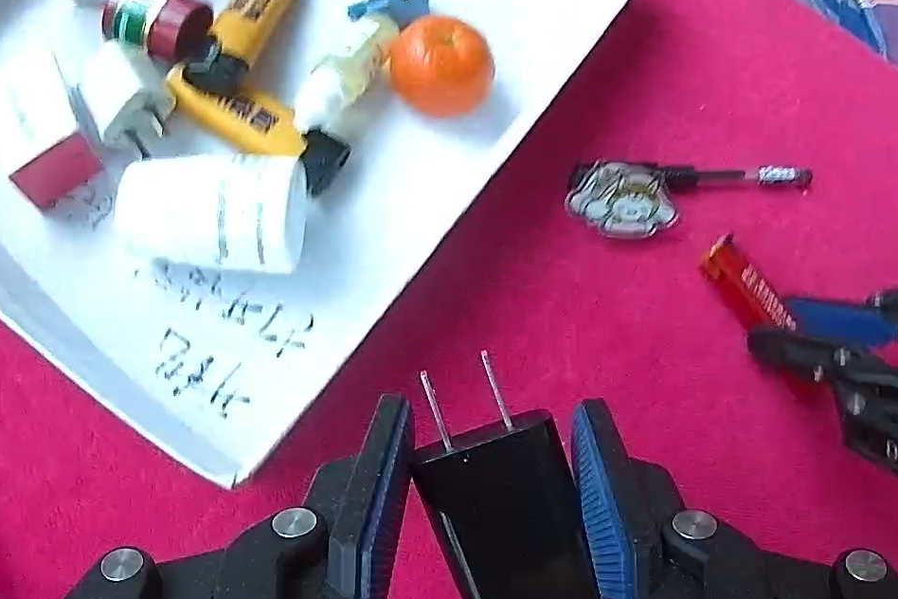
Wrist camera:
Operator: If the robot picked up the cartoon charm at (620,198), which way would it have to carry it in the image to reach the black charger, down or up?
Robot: down
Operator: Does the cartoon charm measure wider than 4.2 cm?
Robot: nope
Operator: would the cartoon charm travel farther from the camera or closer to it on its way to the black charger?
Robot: closer
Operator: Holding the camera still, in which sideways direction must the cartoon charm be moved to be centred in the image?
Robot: left
